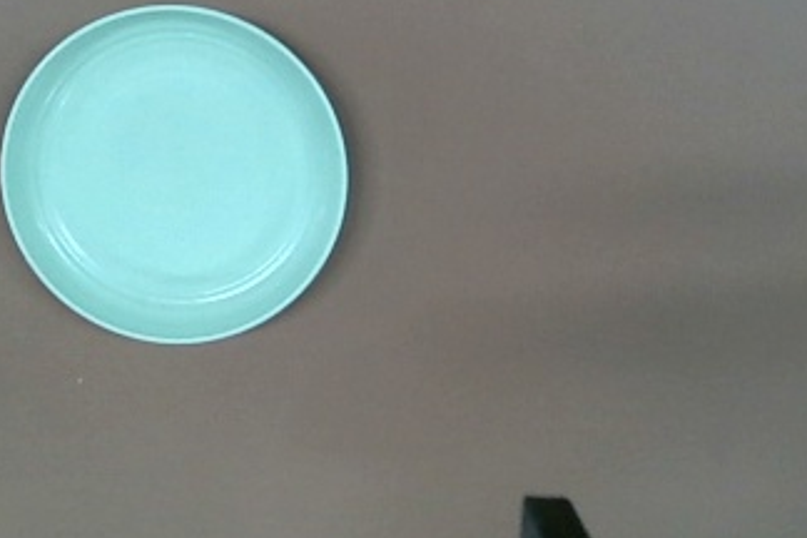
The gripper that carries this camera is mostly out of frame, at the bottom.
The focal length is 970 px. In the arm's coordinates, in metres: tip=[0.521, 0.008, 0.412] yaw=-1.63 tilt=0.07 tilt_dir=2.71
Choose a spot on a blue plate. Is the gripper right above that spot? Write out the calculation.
Blue plate: at (173, 158)
Spot straight below the gripper: (301, 147)
Offset right in the image ≈ -0.077 m
Offset up in the image ≈ -0.007 m
Image right, in the arm's axes = (cos(yaw), sin(yaw)) = (cos(-1.63), sin(-1.63)) = (-0.059, -0.998)
Image up, in the arm's axes = (-sin(yaw), cos(yaw)) = (0.998, -0.059)
Move = offset right * image right + offset up * image up = -0.077 * (-0.059, -0.998) + (-0.007) * (0.998, -0.059) = (-0.002, 0.077) m
New position = tip + move = (0.521, 0.008) + (-0.002, 0.077) = (0.519, 0.085) m
Distance to move = sqrt((-0.002)^2 + 0.077^2) = 0.077 m
Lined up (within 0.02 m)? 0.077 >= 0.02, so no
